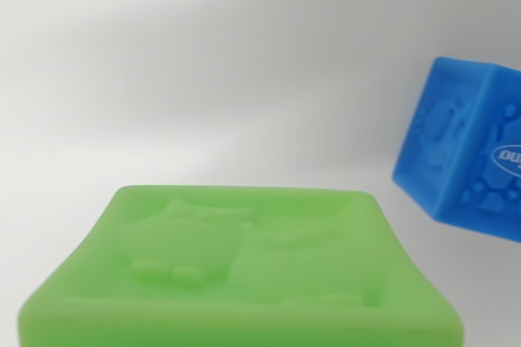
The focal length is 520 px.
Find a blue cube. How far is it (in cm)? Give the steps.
Location: (485, 163)
Endpoints: (479, 230), (520, 71)
Size in the image = √((520 − 479)² + (230 − 71)²) = 164 px
True size ≈ 5.2 cm
Depth = focal length × true size ÷ size in the image = 520 × 5.2 ÷ 164 = 16.5 cm
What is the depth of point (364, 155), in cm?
22.2
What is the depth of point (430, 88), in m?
0.208
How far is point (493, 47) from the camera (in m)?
0.209
